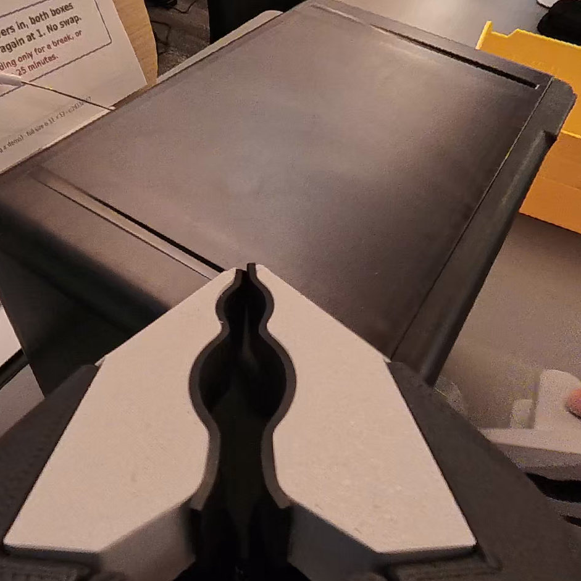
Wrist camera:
Question: Which is closer: the point at column 146, row 367, the point at column 170, row 170?
Answer: point at column 146, row 367

Question: Which is closer: the point at column 189, row 165, the point at column 126, row 463?
Answer: point at column 126, row 463

Question: Which is closer: the point at column 96, row 373, the point at column 249, row 525?
Answer: point at column 96, row 373

